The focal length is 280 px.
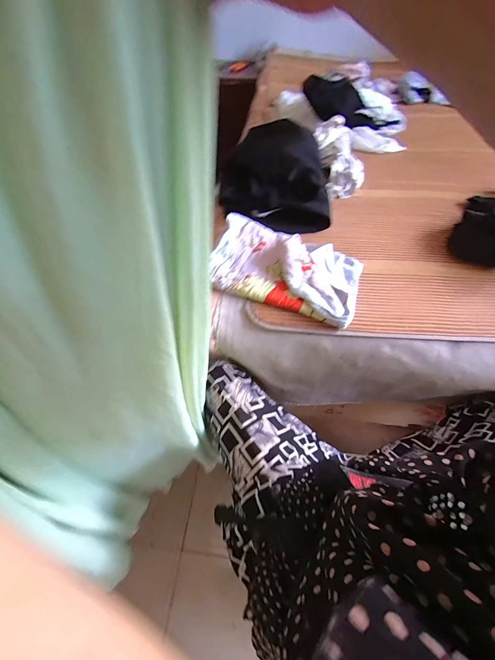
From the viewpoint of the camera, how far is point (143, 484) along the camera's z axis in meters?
0.620

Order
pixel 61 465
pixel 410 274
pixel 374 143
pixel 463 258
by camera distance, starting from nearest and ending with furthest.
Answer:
1. pixel 61 465
2. pixel 410 274
3. pixel 463 258
4. pixel 374 143

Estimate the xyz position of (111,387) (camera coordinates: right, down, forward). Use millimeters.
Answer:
(-137, 58, 282)

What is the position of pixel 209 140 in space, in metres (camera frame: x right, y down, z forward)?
(-0.026, -0.129, 0.190)

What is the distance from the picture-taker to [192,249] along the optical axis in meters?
0.236

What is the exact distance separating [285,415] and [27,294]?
43.3cm

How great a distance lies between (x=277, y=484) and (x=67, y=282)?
14.93 inches

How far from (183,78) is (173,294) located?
0.462ft

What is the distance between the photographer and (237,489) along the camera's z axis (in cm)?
44.6

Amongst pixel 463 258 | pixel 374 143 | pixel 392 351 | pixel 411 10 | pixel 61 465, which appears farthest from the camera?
pixel 374 143

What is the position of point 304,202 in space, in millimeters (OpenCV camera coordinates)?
(131, -292, 640)

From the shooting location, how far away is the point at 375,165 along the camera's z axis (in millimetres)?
855

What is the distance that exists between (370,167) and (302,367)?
2.285 feet

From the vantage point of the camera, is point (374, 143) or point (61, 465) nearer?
point (61, 465)

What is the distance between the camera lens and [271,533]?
35.2 centimetres

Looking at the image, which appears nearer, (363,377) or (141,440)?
(141,440)

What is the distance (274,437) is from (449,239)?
0.605m

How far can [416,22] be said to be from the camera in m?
0.137

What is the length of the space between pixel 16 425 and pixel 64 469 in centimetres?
12.5

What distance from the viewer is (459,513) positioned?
0.506ft

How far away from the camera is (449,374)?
0.497 m

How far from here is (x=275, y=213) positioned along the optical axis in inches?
26.73

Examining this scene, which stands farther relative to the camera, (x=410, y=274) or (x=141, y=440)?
(x=410, y=274)
